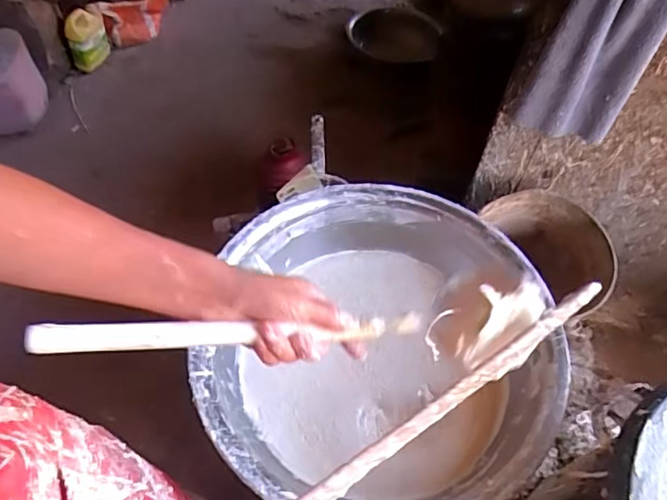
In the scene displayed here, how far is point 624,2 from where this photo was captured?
84.5cm

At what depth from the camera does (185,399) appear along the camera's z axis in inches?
58.54

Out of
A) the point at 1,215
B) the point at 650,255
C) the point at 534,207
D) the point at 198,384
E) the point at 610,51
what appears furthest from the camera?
the point at 650,255

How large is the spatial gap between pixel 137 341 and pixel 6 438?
115mm

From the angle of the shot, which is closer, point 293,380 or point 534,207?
point 293,380

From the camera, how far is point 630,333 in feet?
4.838

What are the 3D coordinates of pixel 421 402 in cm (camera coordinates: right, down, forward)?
(13.7, 23.5, 83.9)

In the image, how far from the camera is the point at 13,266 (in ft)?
1.315

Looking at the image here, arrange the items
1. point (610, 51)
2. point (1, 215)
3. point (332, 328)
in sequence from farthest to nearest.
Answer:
point (610, 51)
point (332, 328)
point (1, 215)

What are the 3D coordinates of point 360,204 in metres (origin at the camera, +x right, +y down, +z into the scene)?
(0.048, -0.080, 0.948)

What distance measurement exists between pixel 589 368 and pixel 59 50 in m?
2.468

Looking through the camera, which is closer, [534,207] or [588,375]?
[534,207]

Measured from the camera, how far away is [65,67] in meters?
2.485

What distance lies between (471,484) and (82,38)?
2.446 m

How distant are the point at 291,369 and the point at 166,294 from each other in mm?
448

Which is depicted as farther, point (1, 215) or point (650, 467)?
point (650, 467)

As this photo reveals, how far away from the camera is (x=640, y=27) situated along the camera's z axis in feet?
2.872

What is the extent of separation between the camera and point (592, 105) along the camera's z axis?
3.262 ft

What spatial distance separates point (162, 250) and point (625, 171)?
1.135m

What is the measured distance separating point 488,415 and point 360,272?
0.327 meters

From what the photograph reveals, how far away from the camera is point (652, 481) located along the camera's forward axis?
1.735 ft

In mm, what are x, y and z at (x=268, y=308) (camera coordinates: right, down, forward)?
(-51, 47, 440)

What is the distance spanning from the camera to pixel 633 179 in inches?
48.22
